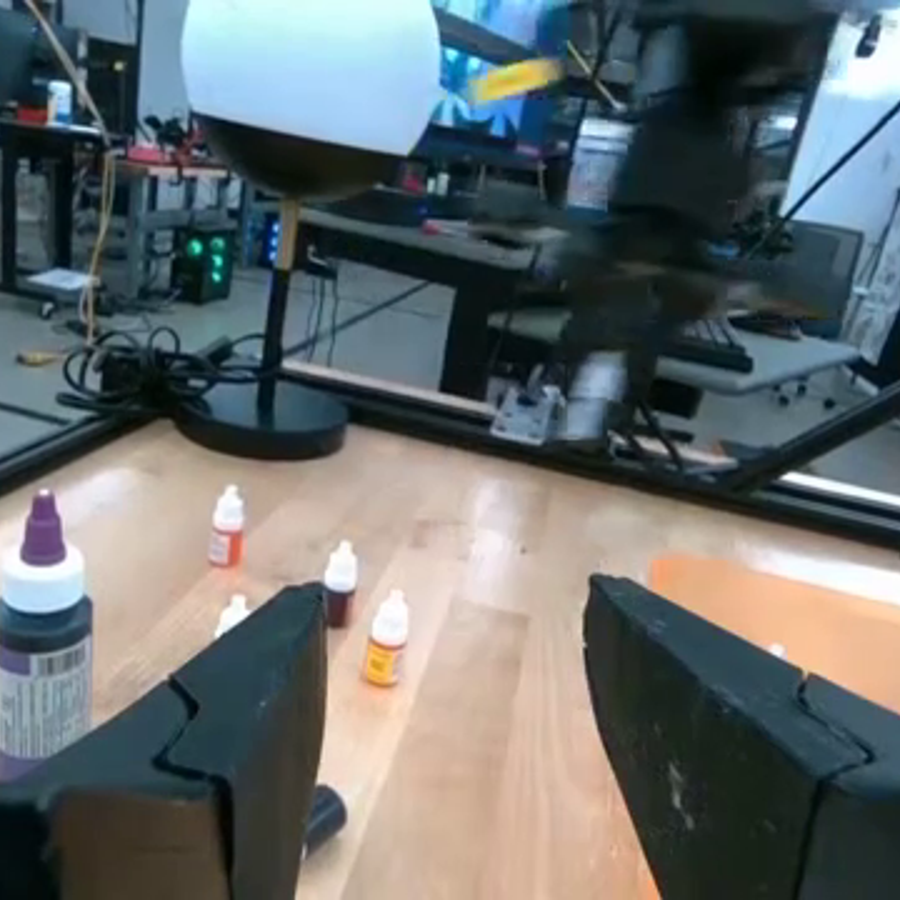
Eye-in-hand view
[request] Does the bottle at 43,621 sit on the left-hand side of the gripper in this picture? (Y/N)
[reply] Y
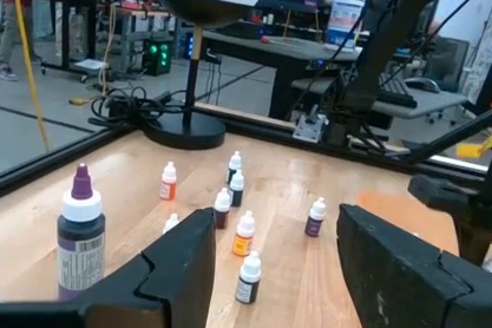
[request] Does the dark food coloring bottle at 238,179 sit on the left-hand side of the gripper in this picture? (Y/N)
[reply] Y
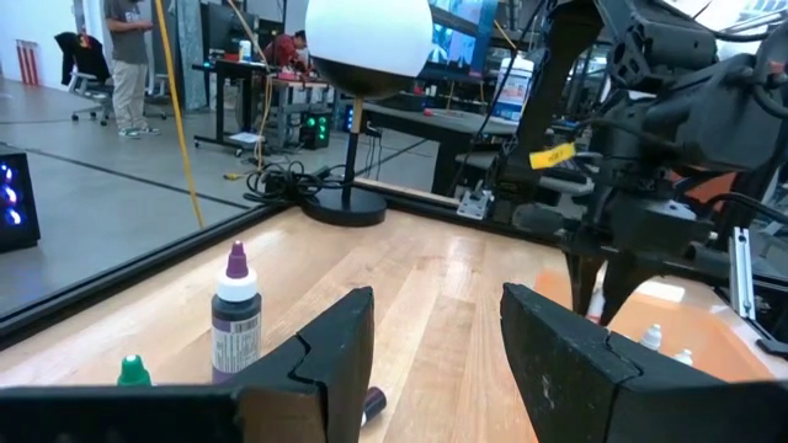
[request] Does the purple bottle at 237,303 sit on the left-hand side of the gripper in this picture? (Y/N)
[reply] Y
